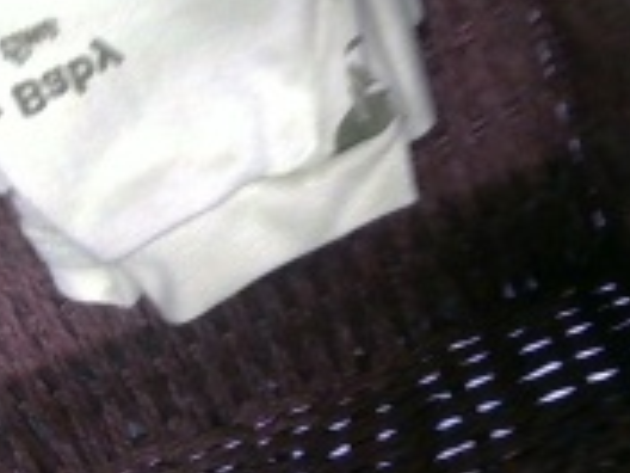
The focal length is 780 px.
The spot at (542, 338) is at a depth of 0.22 m.
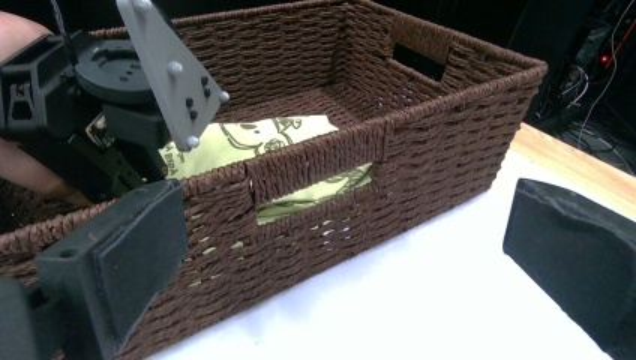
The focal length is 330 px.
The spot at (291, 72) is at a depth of 0.42 m.
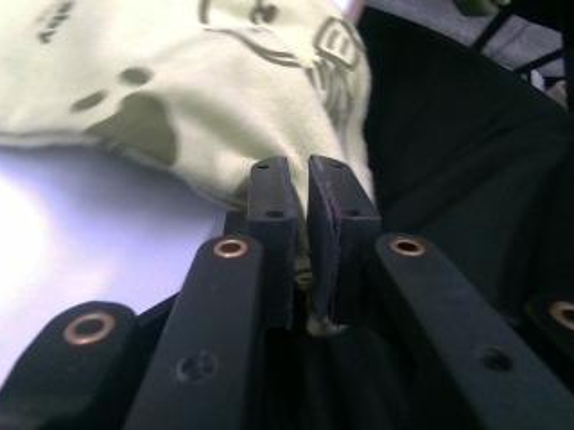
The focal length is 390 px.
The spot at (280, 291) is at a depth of 0.09 m.
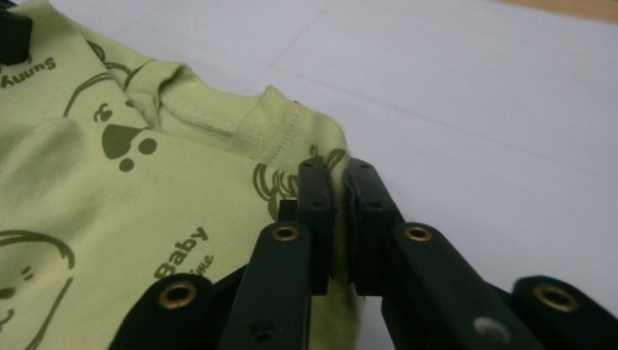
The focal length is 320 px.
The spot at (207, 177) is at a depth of 0.11 m.
